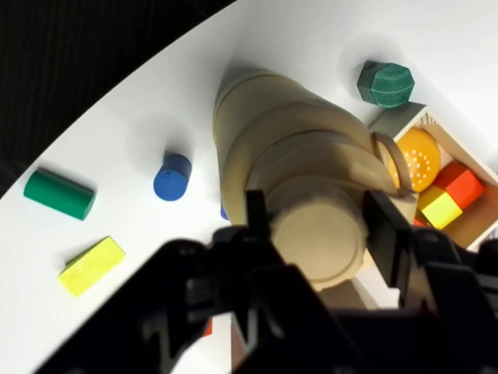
What's the end-to-end length of the yellow block at column 92, row 266? Round it. roughly 0.07 m
What's the grasp width for the yellow block at column 92, row 266? Round it. roughly 0.03 m
I need the actual distance from the bottle at column 261, row 112 to the green cylinder at column 59, row 194, not the on-screen one. Round it. roughly 0.26 m
Does a 0.02 m opening suffice to grasp the dark green block at column 385, row 83 across its width? Reply YES or NO. NO
